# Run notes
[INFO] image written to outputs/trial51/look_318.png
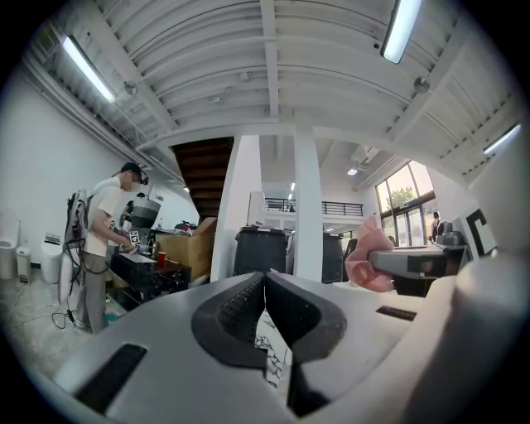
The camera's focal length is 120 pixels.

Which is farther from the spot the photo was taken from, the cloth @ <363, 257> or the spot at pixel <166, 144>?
The spot at pixel <166, 144>.
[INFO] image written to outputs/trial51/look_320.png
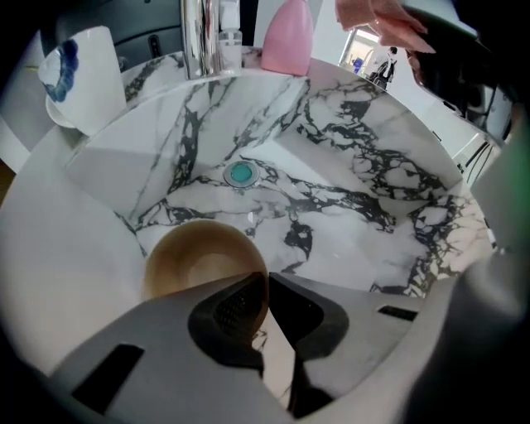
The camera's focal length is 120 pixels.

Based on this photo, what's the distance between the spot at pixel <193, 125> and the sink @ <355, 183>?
Approx. 0.29 meters.
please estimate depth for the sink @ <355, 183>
Approx. 0.22 meters.
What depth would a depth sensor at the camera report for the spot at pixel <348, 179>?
Approx. 0.22 meters.
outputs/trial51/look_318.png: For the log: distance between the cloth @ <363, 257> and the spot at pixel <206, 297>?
Approx. 0.20 meters.
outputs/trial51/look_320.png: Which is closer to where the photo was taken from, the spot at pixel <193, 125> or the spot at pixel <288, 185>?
The spot at pixel <193, 125>.
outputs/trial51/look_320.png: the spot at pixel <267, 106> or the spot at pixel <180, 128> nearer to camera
The spot at pixel <180, 128>.
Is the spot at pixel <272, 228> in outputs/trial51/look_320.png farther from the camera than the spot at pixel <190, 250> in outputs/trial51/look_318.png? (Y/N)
N.
